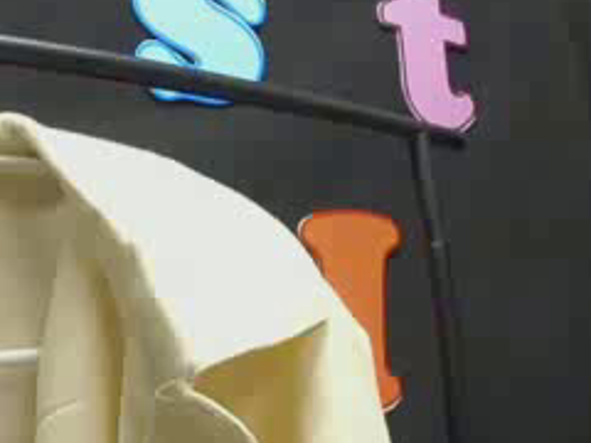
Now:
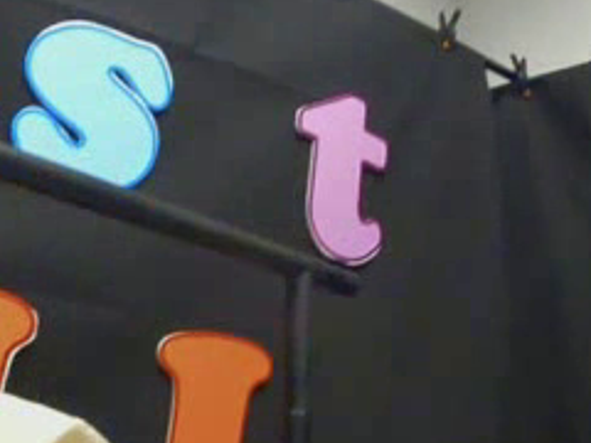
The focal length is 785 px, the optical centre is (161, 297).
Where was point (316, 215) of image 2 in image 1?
[413, 96]
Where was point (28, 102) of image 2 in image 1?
[143, 37]
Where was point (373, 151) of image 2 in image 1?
[452, 32]
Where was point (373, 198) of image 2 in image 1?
[460, 73]
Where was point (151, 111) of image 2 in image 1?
[251, 28]
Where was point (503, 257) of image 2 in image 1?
out of view
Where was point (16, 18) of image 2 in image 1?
out of view
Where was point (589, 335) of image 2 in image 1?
out of view
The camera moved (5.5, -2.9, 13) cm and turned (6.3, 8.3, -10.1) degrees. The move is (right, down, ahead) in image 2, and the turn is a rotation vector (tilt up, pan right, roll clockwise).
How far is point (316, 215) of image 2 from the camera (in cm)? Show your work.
In image 1: (413, 96)
Lens distortion: too large to triangulate
Depth by eye ≈ 114.7 cm
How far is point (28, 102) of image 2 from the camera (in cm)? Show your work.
In image 1: (143, 37)
Lens distortion: too large to triangulate
Depth by eye ≈ 95.0 cm
